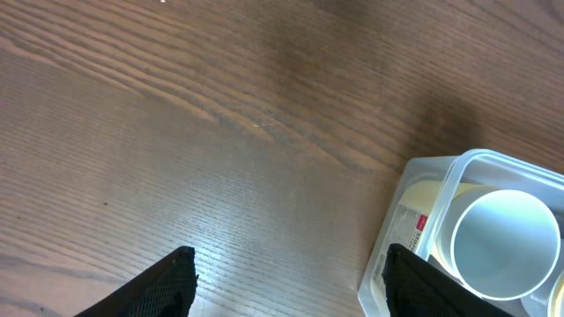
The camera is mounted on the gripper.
Operator: Give the along-axis distance from the fingertip plane to the container @ <482, 167>. Reply in plain English.
Robot: 11.9 cm more.
Operator: How far into the scene is the white cup @ <498, 240>, counting from the camera? Reply in plain English.
Robot: 23.0 cm, roughly.
Operator: Does the container @ <482, 167> appear on the left or right relative to the tool tip? Reply in plain English.
Robot: Looks like right.
